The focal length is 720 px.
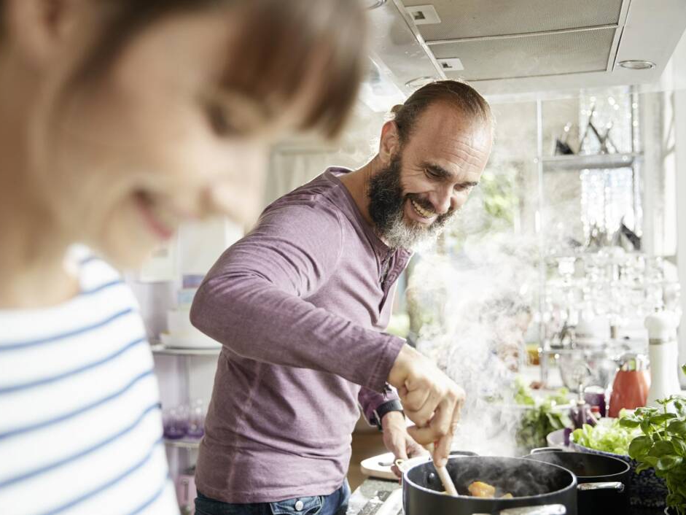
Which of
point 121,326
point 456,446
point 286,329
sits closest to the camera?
point 121,326

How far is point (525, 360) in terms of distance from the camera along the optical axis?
4409mm

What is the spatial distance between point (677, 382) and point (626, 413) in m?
0.27

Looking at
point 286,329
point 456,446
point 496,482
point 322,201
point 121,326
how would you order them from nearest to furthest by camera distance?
point 121,326 < point 286,329 < point 496,482 < point 322,201 < point 456,446

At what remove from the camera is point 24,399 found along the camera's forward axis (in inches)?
21.8

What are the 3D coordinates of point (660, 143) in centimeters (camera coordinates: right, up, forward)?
(202, 73, 461)

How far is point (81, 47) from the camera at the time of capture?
0.34m

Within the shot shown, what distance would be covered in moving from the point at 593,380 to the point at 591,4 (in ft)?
7.48

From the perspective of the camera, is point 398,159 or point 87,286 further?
point 398,159

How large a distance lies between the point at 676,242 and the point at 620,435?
296 cm

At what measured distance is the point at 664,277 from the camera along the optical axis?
12.8 ft

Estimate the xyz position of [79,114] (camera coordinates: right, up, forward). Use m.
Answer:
(-0.12, 0.07, 0.34)

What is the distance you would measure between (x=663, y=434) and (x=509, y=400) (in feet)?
2.89

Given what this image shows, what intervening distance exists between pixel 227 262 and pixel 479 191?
499cm

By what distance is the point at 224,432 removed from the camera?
4.32 ft

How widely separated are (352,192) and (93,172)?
3.81 feet

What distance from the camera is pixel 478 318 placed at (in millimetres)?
2489

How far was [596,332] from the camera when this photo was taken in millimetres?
3503

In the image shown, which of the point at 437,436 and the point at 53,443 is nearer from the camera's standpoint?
the point at 53,443

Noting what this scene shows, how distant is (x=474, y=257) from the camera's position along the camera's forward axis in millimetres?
3798

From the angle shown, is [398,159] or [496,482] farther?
[398,159]

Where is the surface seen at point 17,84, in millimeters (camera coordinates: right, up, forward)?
(-163, 87, 363)

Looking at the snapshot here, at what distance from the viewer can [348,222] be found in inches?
53.8
